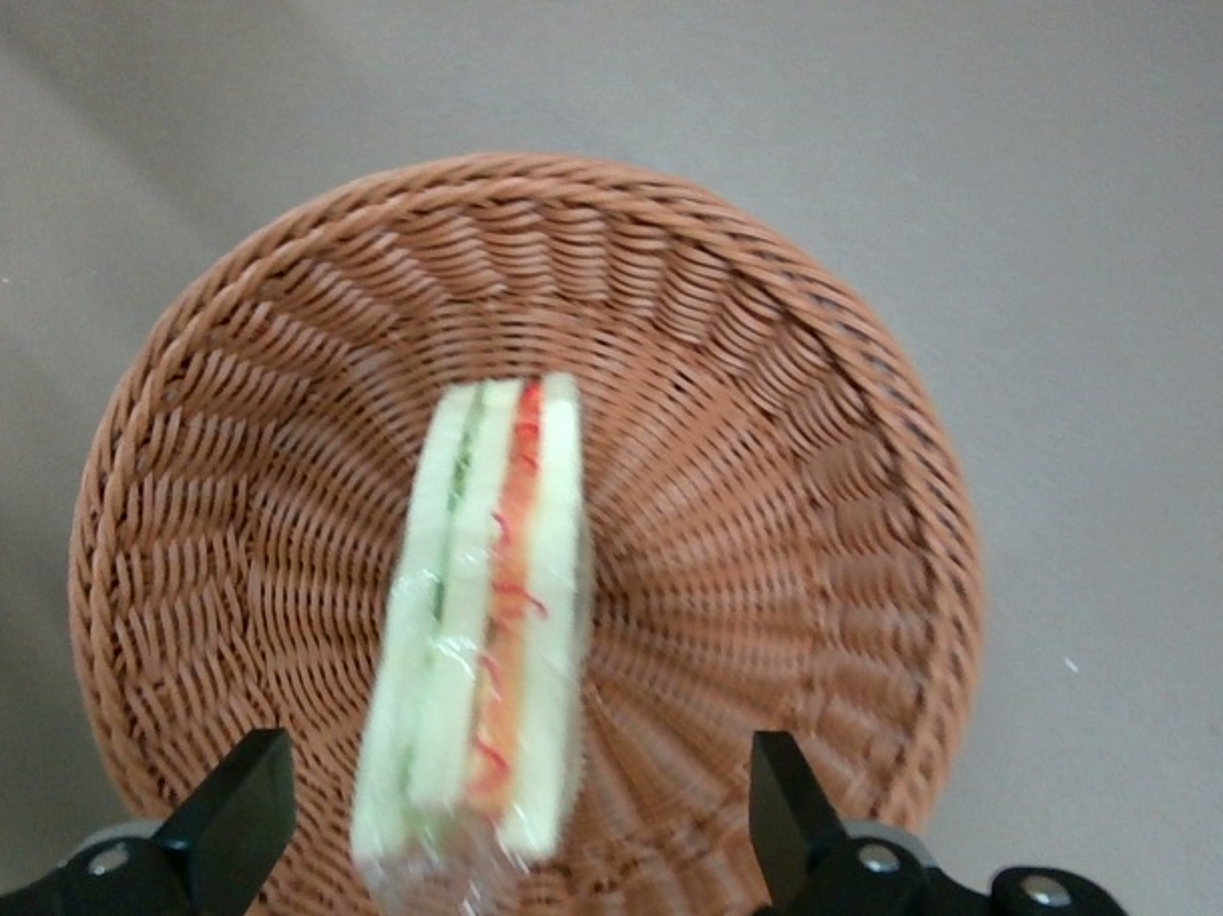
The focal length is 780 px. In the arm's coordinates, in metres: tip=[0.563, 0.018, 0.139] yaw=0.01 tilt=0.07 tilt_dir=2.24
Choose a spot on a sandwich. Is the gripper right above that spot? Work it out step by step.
Sandwich: pixel (484, 633)
Where the gripper would land: (542, 685)
Error right in the image ~ -0.015 m
Error up in the image ~ 0.011 m
Image right, in the arm's axes = (cos(yaw), sin(yaw)) = (cos(0.01), sin(0.01)) = (1.000, 0.010)
Image up, in the arm's axes = (-sin(yaw), cos(yaw)) = (-0.010, 1.000)
Move = error right * image right + error up * image up = -0.015 * (1.000, 0.010) + 0.011 * (-0.010, 1.000) = (-0.015, 0.011) m
Target = tip + move = (0.563, 0.018) + (-0.015, 0.011) = (0.548, 0.029) m
Distance to move = sqrt((-0.015)**2 + 0.011**2) = 0.019 m
Lined up (within 0.02 m)? 0.019 < 0.02, so yes
